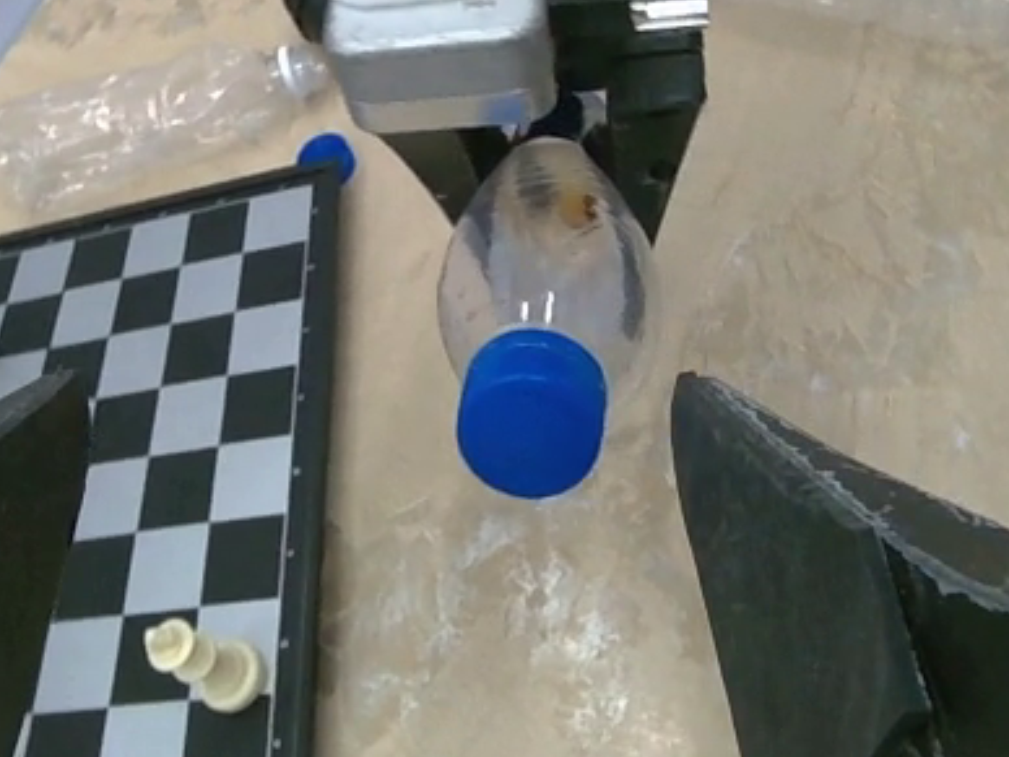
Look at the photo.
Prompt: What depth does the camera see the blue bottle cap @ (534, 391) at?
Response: Approx. 8.0 inches

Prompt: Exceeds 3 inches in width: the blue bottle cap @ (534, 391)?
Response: No

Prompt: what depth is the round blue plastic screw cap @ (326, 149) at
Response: Approx. 21.6 inches

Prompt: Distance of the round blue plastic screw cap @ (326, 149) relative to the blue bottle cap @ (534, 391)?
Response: Approx. 14.3 inches

